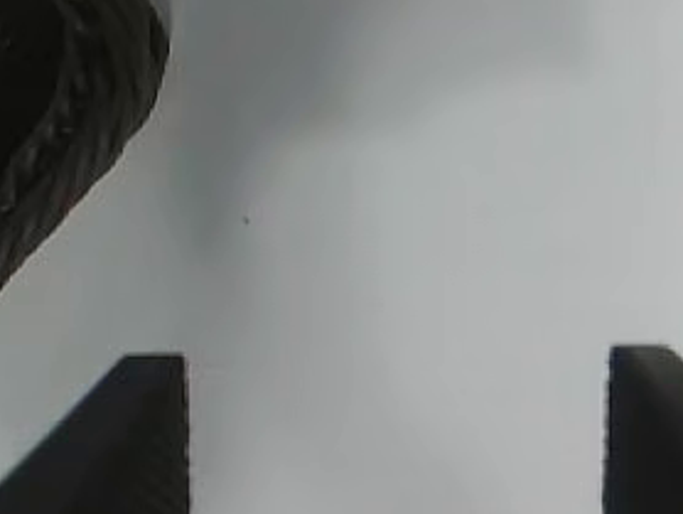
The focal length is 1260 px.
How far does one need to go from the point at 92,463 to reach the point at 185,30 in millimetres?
260

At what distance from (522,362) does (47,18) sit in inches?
6.12

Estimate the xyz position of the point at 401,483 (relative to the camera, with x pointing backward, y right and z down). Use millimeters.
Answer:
(-328, 15, 57)

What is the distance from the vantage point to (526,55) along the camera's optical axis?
31.8cm

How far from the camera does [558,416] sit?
0.318 metres

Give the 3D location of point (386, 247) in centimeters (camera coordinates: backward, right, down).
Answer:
(-32.9, 1.2, -0.3)

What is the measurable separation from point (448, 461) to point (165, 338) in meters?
0.082

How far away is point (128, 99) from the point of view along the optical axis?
0.307 meters

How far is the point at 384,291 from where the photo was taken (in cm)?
32.9

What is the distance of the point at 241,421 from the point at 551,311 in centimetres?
8.7

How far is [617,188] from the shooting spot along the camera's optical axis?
313 mm

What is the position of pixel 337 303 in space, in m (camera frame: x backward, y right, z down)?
(-0.332, -0.001, 0.012)

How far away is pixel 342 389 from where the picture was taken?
33.2 centimetres

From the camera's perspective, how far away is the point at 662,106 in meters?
0.309

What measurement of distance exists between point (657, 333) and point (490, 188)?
5.4cm

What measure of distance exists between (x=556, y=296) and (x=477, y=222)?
0.089 ft

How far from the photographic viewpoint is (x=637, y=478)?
110 millimetres

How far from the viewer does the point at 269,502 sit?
0.337 meters
